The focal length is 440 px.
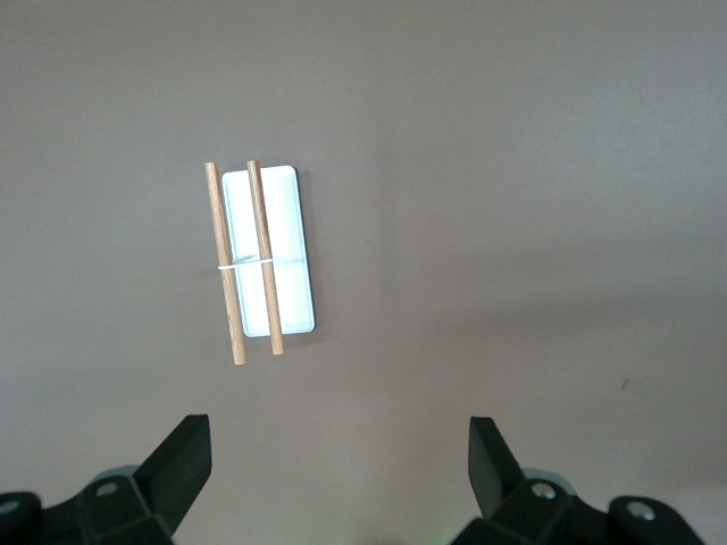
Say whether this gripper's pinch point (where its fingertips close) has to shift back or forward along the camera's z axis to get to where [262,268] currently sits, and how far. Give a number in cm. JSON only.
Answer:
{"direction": "forward", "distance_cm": 38.9}

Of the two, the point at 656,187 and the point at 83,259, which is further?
the point at 83,259

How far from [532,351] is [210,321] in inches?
18.84

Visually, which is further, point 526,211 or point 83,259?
point 83,259

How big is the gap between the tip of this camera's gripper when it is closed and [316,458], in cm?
56.5

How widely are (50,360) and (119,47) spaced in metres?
0.482

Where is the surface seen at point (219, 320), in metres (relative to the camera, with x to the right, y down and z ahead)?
(-0.221, 0.065, 0.660)

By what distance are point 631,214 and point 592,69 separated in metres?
0.203

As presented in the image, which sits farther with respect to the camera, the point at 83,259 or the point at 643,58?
the point at 83,259

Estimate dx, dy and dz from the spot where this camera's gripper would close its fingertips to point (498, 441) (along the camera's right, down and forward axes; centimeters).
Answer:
(4.9, -1.4, -3.5)

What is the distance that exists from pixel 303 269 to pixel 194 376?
0.791 ft

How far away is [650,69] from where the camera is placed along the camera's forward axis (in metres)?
0.583

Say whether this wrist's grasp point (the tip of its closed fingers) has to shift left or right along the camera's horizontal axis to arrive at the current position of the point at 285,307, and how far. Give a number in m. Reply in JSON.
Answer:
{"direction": "left", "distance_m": 0.108}

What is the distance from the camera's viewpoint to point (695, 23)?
573 millimetres

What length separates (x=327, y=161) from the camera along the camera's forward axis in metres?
0.621

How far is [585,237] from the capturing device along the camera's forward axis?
616 mm

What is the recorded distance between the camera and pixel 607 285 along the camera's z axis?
0.624 meters

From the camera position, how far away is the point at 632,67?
0.584 meters

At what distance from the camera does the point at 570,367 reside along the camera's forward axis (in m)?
0.642

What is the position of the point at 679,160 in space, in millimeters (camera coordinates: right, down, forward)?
(428, -160, 596)

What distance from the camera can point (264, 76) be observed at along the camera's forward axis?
61.0cm

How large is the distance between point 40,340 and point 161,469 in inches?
28.45

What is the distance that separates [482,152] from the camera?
23.96 inches

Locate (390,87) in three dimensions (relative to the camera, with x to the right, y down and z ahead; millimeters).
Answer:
(32, -261, 603)

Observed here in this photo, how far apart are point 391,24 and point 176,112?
1.063ft
